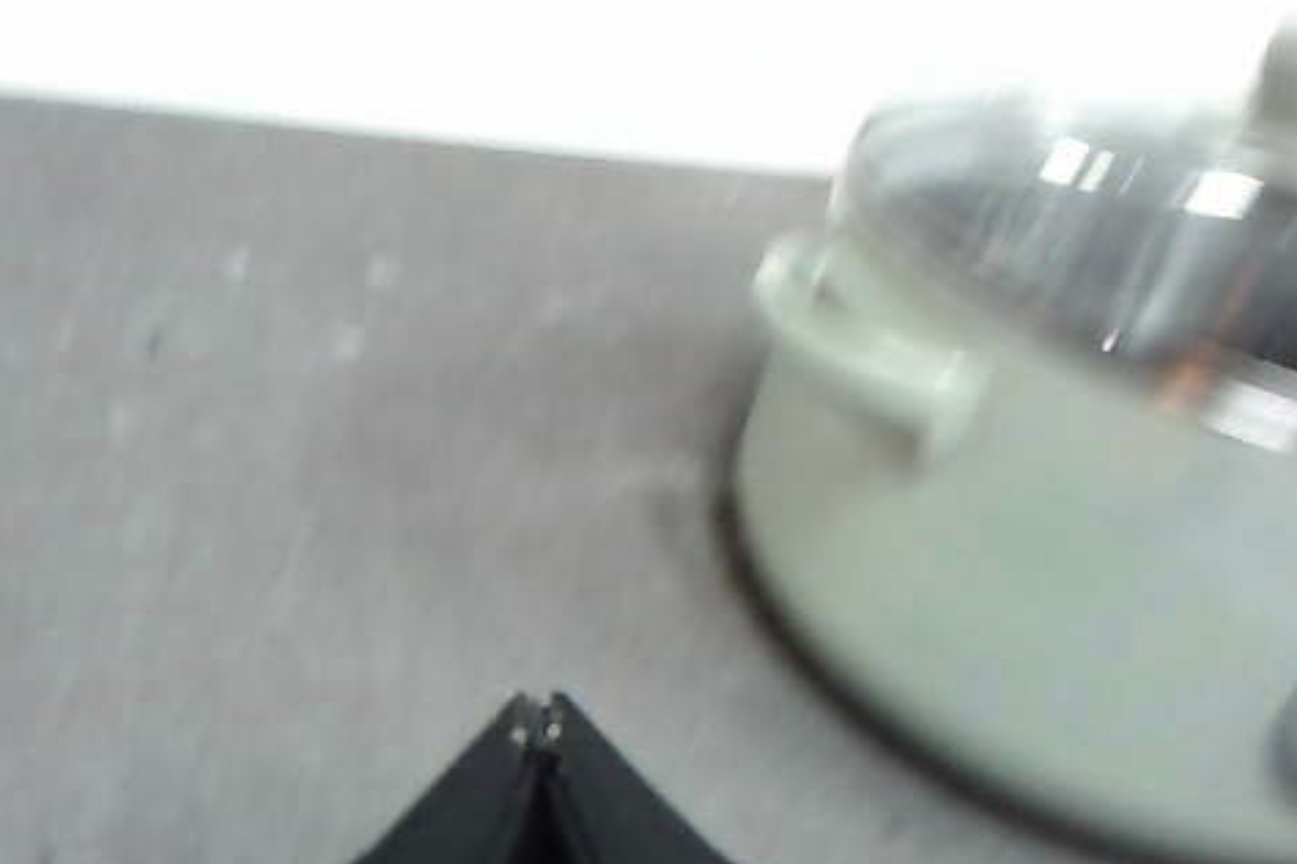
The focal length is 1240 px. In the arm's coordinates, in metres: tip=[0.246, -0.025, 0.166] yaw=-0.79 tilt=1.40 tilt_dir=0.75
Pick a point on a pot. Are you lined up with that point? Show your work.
Pot: pixel (1070, 448)
Spot straight below the gripper: below the picture
Gap right in the picture: about 0.129 m
Gap up in the picture: about 0.151 m
Picture right, in the arm's axes = (cos(yaw), sin(yaw)) = (cos(-0.79), sin(-0.79)) = (0.704, -0.710)
Picture up, in the arm's axes = (-sin(yaw), cos(yaw)) = (0.710, 0.704)
Move = gap right * picture right + gap up * picture up = 0.129 * (0.704, -0.710) + 0.151 * (0.710, 0.704) = (0.198, 0.015) m
Goal = tip + move = (0.246, -0.025) + (0.198, 0.015) = (0.444, -0.010) m
Distance to move = sqrt(0.198^2 + 0.015^2) = 0.199 m
Lined up (within 0.02 m)? 0.199 >= 0.02, so no
